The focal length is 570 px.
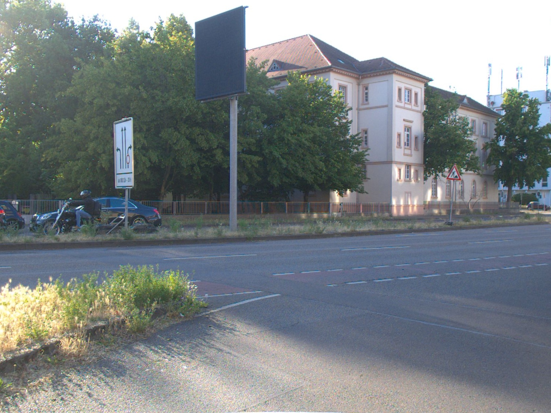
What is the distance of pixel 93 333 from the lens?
19.3 feet

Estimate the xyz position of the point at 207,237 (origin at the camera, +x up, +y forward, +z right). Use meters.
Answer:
(-0.95, 17.99, -2.14)

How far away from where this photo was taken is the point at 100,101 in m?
32.3

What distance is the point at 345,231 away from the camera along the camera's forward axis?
22127mm

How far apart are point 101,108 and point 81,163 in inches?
278

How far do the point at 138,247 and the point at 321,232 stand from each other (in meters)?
7.48

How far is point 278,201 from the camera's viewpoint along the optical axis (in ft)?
164

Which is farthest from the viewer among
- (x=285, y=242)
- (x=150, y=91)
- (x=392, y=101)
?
(x=392, y=101)

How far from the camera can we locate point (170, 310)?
7.38m

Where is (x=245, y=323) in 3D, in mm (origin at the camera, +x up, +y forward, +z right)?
(-1416, 7266, -389)

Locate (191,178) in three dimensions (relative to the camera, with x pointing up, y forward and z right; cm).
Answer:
(186, 3919, -580)

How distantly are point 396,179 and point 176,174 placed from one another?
23.2 m

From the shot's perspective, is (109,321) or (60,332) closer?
(60,332)

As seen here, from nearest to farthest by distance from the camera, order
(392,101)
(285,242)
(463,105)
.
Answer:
(285,242) < (392,101) < (463,105)

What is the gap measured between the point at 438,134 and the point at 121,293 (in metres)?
50.7

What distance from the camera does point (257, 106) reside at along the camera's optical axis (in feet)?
134

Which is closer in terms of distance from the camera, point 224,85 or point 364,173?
point 224,85

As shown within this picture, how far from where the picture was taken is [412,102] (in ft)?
180

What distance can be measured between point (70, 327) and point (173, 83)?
103ft

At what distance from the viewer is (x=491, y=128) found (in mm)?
78616

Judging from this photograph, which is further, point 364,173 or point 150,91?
point 364,173

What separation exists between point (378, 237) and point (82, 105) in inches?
947

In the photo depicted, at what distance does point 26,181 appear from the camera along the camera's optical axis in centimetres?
3865
